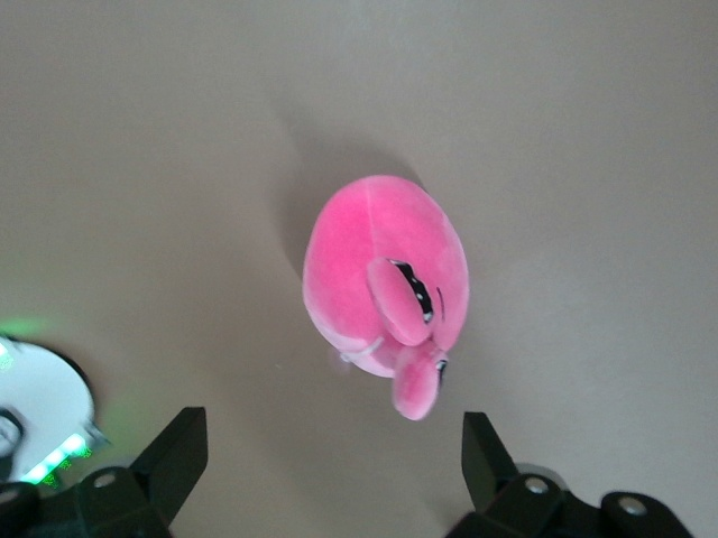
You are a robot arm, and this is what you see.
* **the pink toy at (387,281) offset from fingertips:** Right: 0.026 metres, up: 0.046 metres and forward: 0.123 metres.
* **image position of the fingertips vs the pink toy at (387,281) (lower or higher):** Lower.
